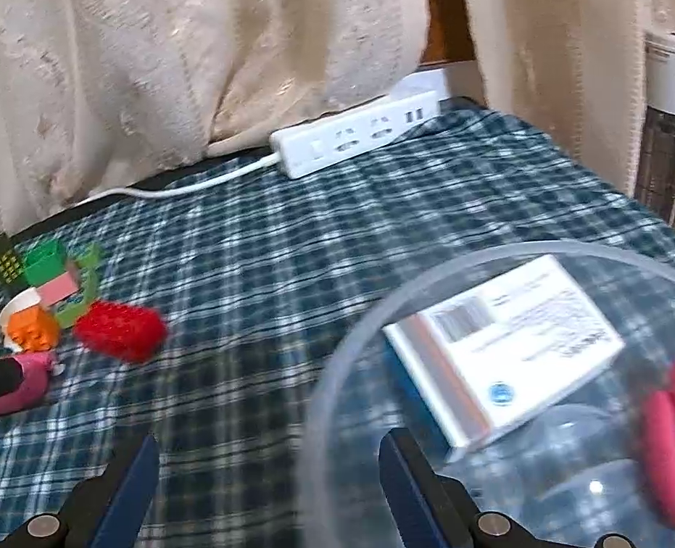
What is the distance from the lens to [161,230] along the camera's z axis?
39.6 centimetres

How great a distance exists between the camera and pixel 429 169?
39.0cm

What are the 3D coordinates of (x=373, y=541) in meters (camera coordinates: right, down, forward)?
(0.017, 0.102, 0.150)

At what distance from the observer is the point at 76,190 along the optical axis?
0.491 meters

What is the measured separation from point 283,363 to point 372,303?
6.3 centimetres

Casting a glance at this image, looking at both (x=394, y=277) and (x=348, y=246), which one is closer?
(x=394, y=277)

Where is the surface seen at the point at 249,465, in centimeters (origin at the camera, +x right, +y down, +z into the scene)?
(-3.9, 8.7, 18.6)

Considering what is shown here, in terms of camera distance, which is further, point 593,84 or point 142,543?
point 593,84

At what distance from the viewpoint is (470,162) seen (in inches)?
15.08

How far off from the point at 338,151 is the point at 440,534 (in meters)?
0.399

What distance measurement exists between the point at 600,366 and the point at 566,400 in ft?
0.074

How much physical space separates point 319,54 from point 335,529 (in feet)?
1.257

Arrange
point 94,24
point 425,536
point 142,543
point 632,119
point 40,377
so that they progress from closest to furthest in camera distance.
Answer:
point 425,536
point 142,543
point 40,377
point 94,24
point 632,119

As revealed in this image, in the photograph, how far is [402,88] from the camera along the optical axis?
0.461 m

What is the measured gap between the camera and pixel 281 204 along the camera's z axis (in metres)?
0.387

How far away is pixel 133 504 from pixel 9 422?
228mm

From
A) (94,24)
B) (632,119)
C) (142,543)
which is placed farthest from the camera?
(632,119)

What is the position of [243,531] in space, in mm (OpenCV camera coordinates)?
(-36, 106, 160)

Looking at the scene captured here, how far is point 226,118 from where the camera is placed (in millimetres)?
469

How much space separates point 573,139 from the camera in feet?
1.596

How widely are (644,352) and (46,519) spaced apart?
0.838 feet

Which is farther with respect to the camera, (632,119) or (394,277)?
(632,119)

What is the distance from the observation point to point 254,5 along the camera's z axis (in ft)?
1.370
